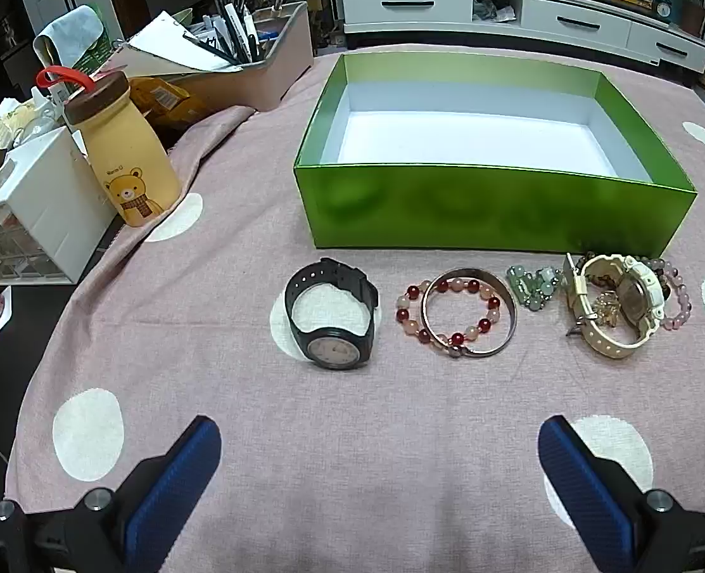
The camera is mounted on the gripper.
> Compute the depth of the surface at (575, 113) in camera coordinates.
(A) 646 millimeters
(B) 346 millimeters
B
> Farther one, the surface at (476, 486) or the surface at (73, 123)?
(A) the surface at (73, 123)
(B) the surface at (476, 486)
A
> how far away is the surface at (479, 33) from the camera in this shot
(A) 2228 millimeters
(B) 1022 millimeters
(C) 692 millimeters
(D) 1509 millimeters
D
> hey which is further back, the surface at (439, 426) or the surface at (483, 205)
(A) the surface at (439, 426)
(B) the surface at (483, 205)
B
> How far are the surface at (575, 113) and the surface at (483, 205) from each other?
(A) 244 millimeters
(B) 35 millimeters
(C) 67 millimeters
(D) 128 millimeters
A
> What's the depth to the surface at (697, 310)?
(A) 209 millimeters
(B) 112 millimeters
A
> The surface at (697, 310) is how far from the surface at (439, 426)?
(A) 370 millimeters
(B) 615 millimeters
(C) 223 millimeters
C
